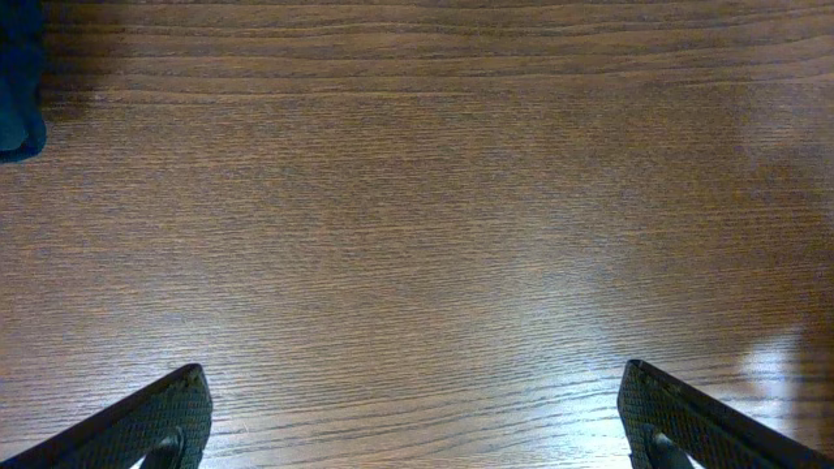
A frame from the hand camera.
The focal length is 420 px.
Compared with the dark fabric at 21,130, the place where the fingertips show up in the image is lower.
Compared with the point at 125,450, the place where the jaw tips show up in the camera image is higher.
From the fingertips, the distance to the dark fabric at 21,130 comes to 15 centimeters.
